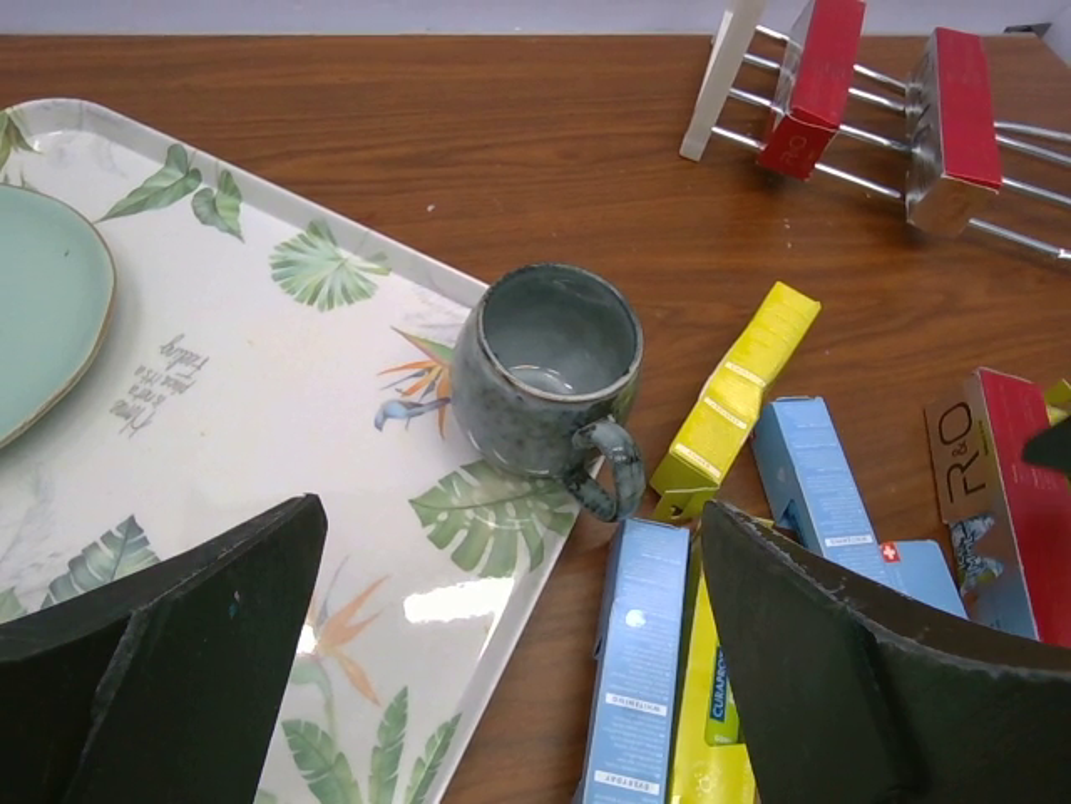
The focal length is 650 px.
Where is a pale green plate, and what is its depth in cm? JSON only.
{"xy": [57, 272], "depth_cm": 36.3}
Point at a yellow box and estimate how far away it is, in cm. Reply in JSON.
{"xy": [708, 443], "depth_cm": 34.3}
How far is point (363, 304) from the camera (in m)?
0.40
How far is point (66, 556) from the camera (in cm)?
30.2
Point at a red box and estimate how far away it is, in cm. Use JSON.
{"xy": [824, 41], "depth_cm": 49.2}
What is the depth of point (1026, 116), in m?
0.63
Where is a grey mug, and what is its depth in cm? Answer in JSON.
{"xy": [548, 352], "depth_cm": 37.1}
